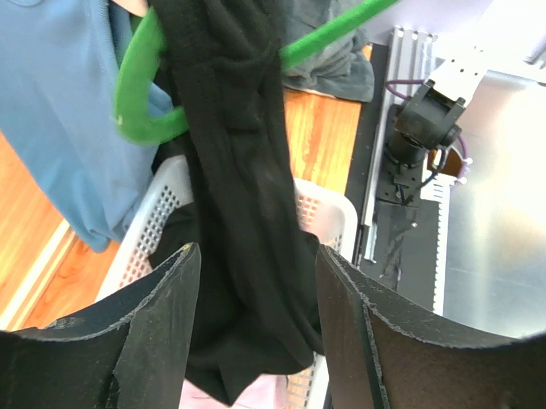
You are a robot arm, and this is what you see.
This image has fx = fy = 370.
In this wrist-cam shot, is the basket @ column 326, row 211 right of the fingers? yep
sideways move needed to align with the blue fabric @ column 38, row 47? (in inches) left 7.4 inches
Would the basket remain out ahead of the end effector after it moves 16 inches forward? nope
Along the approach vector, what's the offset from the TCP to the blue fabric @ column 38, row 47? (in inches) 8.6 inches
